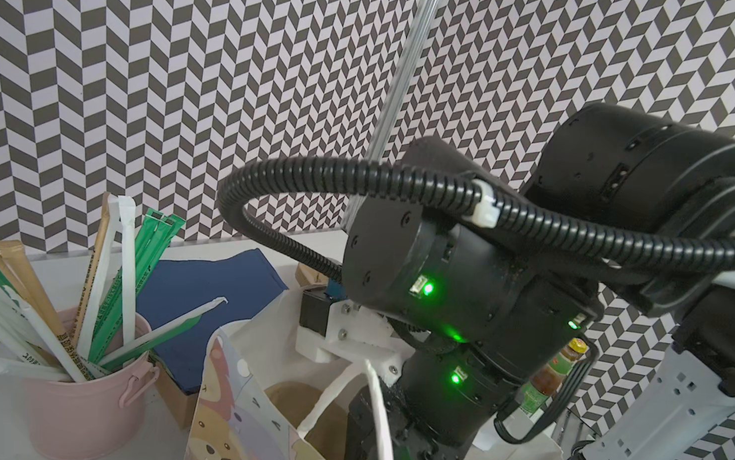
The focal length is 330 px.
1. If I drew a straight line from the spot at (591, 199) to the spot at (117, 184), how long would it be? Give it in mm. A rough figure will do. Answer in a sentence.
The spot at (591, 199) and the spot at (117, 184) sit about 648mm from each other.
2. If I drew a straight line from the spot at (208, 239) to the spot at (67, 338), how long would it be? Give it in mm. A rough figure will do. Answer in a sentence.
The spot at (208, 239) and the spot at (67, 338) sit about 468mm from each other.
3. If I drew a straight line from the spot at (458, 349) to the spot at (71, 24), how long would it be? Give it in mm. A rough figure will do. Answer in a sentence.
The spot at (458, 349) and the spot at (71, 24) sit about 572mm from each other.
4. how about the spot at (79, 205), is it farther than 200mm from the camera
Yes.
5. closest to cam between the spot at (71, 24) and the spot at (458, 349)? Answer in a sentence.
Comparing the spot at (71, 24) and the spot at (458, 349), the smaller distance from the camera belongs to the spot at (458, 349).
